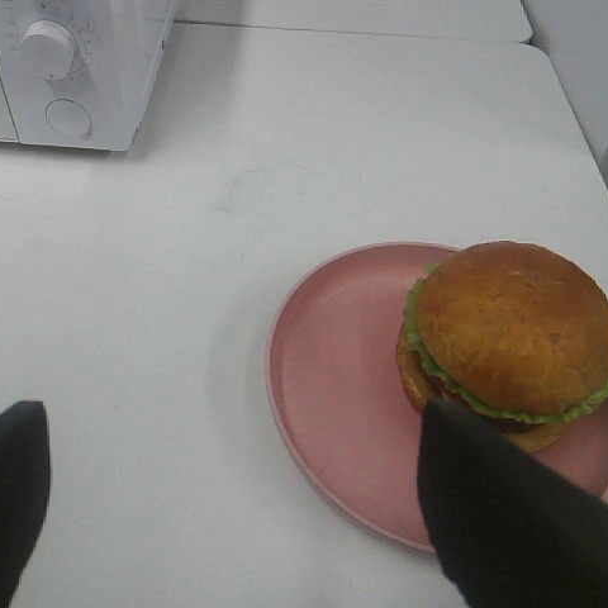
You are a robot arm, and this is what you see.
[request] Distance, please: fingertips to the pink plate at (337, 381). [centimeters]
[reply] Distance is 27.9 cm.
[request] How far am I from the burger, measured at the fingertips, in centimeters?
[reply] Looks like 22.8 cm.
